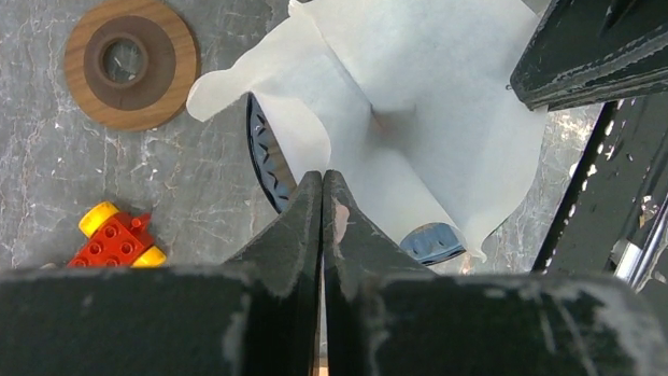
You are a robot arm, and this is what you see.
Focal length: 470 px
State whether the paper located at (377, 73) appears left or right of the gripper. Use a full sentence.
To center on the paper located at (377, 73), the arm must translate right.
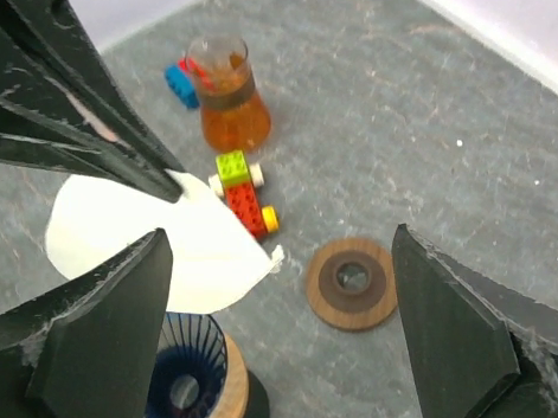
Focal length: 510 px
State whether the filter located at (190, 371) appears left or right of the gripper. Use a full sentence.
To center on the filter located at (190, 371), the arm must translate left.
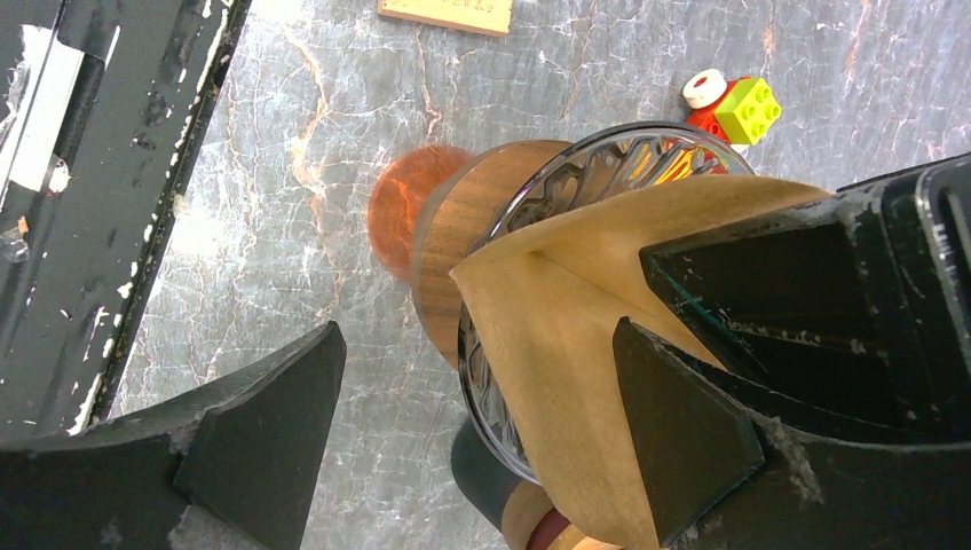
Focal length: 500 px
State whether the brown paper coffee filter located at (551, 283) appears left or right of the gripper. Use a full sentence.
To center on the brown paper coffee filter located at (551, 283), the arm must translate right.
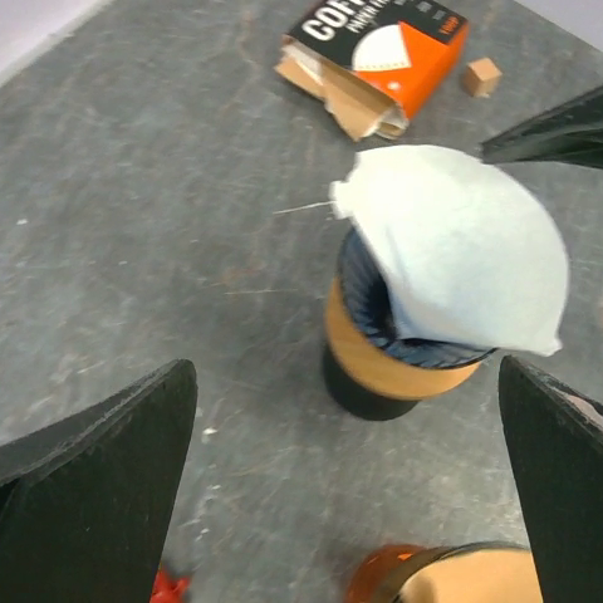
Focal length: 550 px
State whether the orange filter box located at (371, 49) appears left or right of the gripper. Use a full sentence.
To center on the orange filter box located at (371, 49), the arm must translate right.
